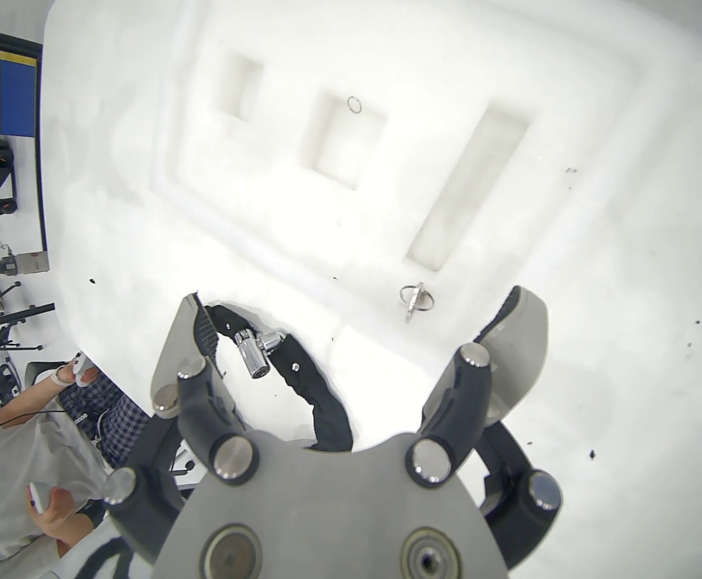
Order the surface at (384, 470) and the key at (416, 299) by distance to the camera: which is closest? the surface at (384, 470)
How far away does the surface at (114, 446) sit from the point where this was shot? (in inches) 25.7 inches
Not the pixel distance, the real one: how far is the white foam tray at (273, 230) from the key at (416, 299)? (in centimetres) 11.5 centimetres
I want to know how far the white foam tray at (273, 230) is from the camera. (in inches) 7.8 inches
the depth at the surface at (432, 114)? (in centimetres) 14.1 centimetres
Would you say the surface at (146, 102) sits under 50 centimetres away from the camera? yes
